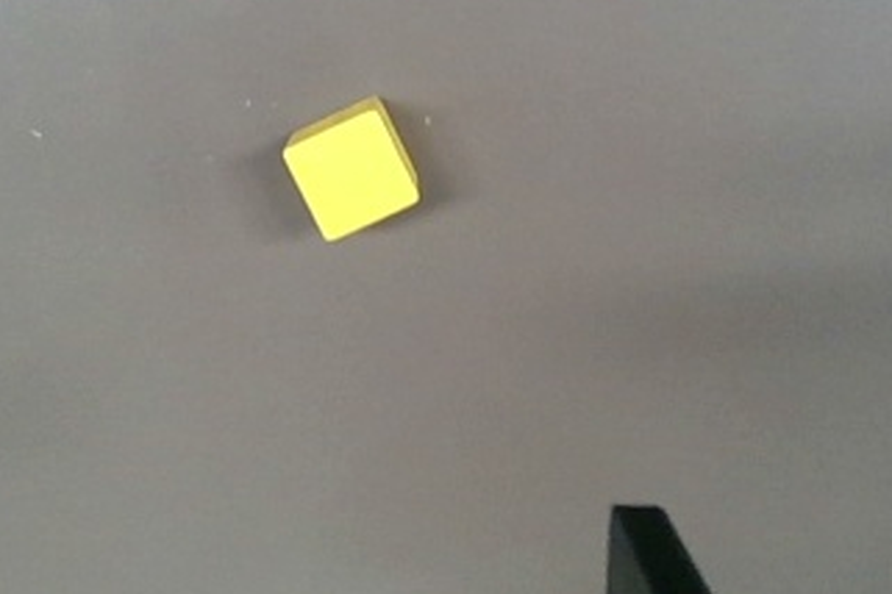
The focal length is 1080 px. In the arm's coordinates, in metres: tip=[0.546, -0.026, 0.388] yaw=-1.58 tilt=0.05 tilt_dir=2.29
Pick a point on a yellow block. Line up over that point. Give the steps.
Yellow block: pixel (351, 165)
Where the gripper would land: (368, 162)
Offset right in the image: about -0.008 m
Offset up in the image: about -0.001 m
Image right, in the arm's axes = (cos(yaw), sin(yaw)) = (cos(-1.58), sin(-1.58)) = (-0.009, -1.000)
Image up, in the arm's axes = (-sin(yaw), cos(yaw)) = (1.000, -0.009)
Move = offset right * image right + offset up * image up = -0.008 * (-0.009, -1.000) + (-0.001) * (1.000, -0.009) = (-0.001, 0.008) m
Target = tip + move = (0.546, -0.026) + (-0.001, 0.008) = (0.545, -0.018) m
Distance to move = sqrt((-0.001)^2 + 0.008^2) = 0.008 m
Lined up before moving (within 0.02 m)? 0.008 < 0.02, so yes
